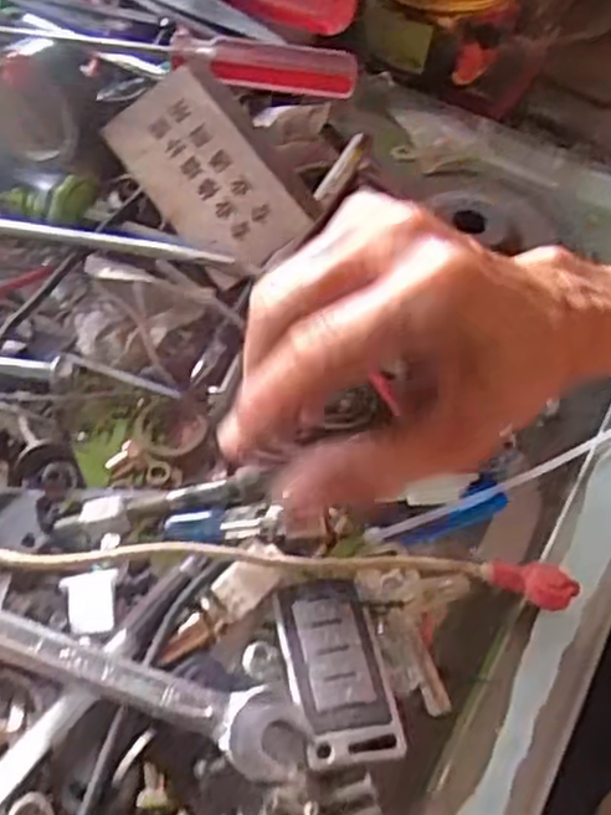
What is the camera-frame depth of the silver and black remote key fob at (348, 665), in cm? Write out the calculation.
Opposite edges: (311, 581), (359, 766)
Real size parallel to the image plane ≈ 6.1 cm
Size in the image = √((359 - 311)² + (766 - 581)²) = 191 px
Focal length ≈ 860 px
Distance = focal length · real size / size in the image = 860 · 6.1 / 191 = 27.5 cm
